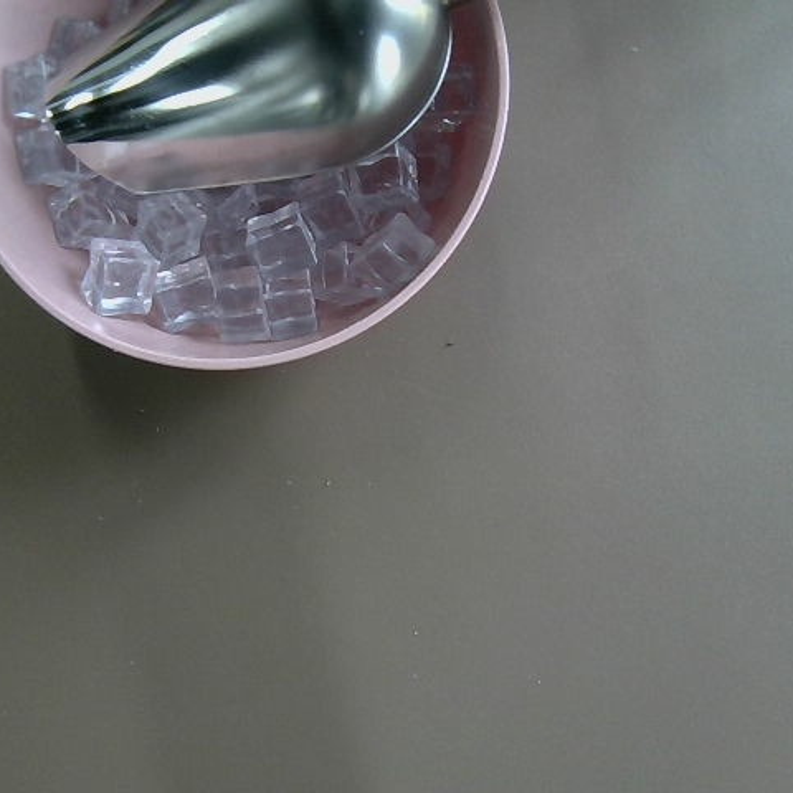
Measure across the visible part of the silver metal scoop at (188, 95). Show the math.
True span ≈ 14.0 cm
Opposite edges: (50, 95), (432, 95)
Apparent span = 432 - 50 = 382 px
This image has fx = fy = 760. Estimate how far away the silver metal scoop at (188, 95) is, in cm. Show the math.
Depth = focal length · true span / apparent span = 760 · 14.0 / 382 = 27.9 cm
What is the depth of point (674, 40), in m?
0.352
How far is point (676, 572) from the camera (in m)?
0.339
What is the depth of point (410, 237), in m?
0.284
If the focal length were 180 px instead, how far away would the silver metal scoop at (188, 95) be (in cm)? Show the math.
Depth = focal length · true span / apparent span = 180 · 14.0 / 382 = 6.6 cm
